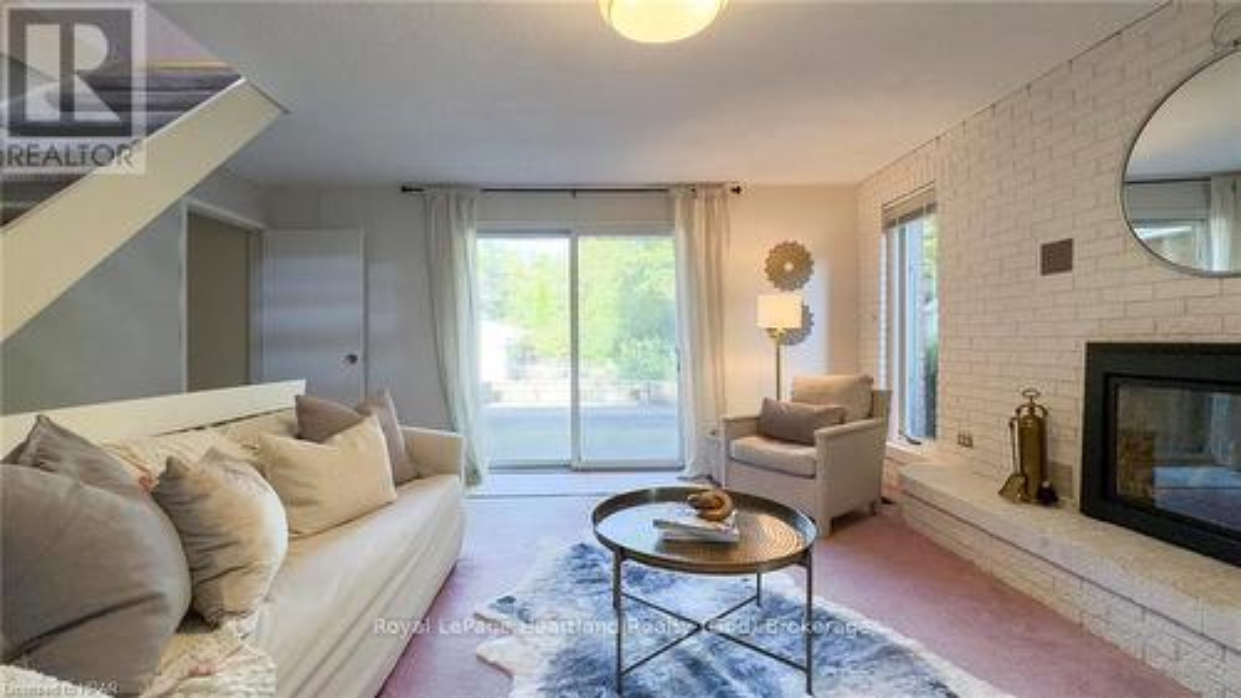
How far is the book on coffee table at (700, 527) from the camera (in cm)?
197.6
